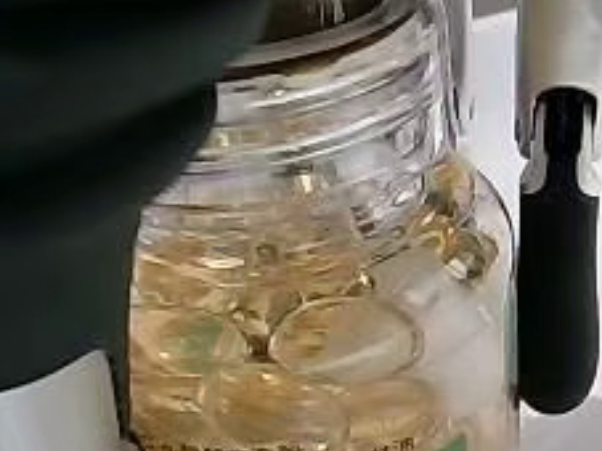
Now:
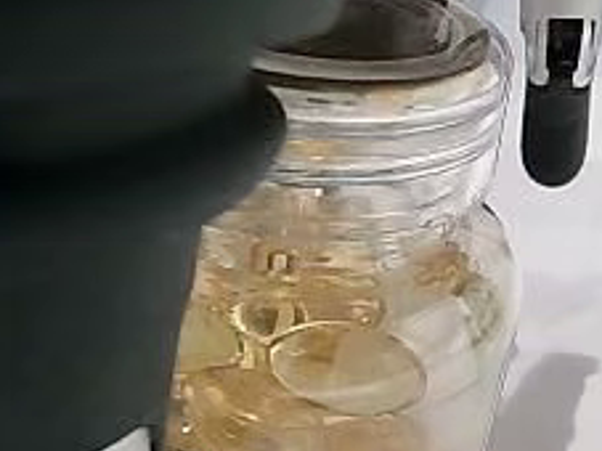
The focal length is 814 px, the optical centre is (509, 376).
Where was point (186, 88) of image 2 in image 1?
on the gripper
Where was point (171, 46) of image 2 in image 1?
on the gripper
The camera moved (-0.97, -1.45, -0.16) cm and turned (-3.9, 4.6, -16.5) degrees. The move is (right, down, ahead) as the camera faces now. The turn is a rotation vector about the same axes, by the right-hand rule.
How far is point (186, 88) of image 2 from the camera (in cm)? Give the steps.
In image 1: it moves with the camera, so can't triangulate
Depth: about 4.9 cm
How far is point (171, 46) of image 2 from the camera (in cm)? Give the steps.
In image 1: it moves with the camera, so can't triangulate
Depth: about 4.6 cm
